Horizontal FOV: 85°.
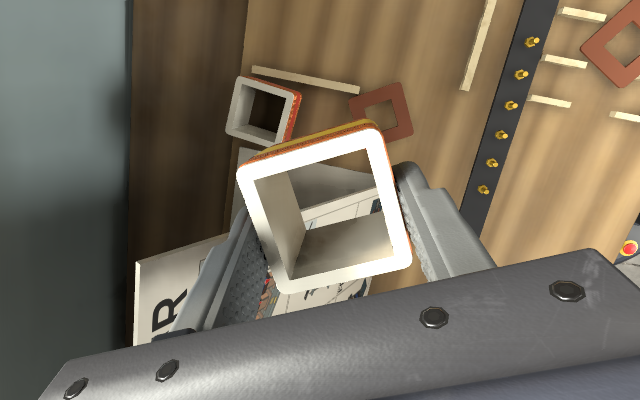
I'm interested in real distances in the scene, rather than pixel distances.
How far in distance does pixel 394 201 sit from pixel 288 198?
63 millimetres

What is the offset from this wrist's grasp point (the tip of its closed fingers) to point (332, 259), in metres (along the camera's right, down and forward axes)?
(0.001, 0.024, -0.007)

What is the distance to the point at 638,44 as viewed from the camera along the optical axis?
0.337 metres

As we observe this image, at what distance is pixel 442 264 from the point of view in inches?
3.43

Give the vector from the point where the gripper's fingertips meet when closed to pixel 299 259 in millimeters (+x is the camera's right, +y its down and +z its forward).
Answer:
(-14, 26, 4)

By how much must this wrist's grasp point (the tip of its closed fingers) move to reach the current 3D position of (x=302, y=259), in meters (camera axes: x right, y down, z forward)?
(-0.012, 0.026, 0.003)

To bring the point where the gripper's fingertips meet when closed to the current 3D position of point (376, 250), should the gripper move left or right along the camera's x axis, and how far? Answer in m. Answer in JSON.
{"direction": "right", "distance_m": 0.019}

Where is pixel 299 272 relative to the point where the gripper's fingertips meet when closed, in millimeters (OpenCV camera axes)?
(-13, 29, -9)

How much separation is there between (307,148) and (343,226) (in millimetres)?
68

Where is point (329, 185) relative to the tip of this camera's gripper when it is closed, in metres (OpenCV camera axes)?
(0.007, -0.018, 0.246)

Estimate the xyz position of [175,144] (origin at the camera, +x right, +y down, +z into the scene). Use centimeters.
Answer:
(-17.5, -6.7, 42.2)

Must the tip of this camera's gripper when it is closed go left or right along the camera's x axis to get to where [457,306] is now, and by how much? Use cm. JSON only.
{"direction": "right", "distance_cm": 1.9}

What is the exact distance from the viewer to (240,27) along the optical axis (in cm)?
37.8

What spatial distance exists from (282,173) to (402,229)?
0.071 metres

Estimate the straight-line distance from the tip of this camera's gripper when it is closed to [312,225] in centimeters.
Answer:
10.2

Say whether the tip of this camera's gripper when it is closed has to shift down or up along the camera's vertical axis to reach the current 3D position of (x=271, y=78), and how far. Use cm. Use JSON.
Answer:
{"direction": "up", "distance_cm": 13.2}

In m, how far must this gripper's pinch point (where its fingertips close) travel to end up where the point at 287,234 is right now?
0.024

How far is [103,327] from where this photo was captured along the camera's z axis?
1.556 feet

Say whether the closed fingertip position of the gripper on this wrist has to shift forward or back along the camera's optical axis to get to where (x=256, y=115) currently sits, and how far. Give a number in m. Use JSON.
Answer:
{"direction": "forward", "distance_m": 0.233}

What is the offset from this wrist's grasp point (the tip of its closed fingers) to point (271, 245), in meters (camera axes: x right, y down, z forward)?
(-0.024, 0.017, -0.018)
